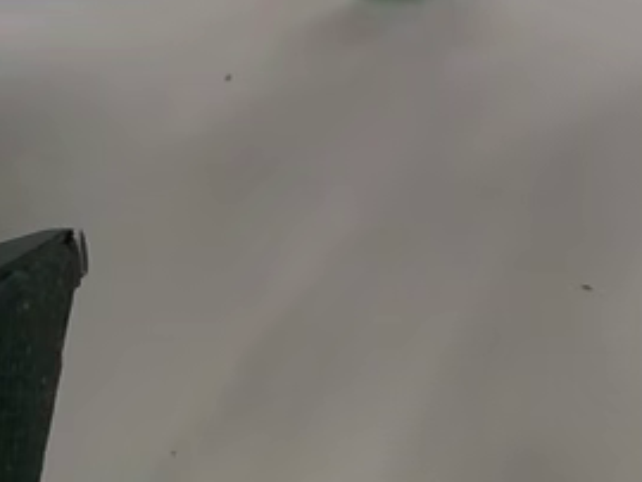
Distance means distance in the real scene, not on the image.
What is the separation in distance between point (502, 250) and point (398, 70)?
0.10 meters

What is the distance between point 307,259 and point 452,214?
4.7 cm

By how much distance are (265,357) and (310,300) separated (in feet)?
0.07

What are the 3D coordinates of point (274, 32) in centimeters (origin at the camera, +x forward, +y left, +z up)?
(35.9, 1.8, 8.1)

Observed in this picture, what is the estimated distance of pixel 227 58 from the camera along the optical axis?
34.5cm

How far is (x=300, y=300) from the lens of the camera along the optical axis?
250 millimetres

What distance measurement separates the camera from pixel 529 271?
0.26 meters

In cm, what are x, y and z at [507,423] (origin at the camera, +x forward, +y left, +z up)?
(21.8, -4.3, -4.2)

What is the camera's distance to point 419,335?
240 millimetres

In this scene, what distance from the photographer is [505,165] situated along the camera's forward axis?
0.972 feet

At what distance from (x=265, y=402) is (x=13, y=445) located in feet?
0.47

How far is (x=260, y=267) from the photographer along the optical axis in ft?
0.85

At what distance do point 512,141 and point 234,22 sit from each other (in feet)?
0.41

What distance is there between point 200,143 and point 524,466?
151 mm

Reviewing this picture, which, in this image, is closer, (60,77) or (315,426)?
(315,426)

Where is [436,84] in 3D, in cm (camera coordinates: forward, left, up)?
(33.3, -4.1, 5.7)

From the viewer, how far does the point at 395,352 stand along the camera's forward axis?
0.24 m

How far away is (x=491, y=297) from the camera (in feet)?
0.82

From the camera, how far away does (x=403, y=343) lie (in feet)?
0.78
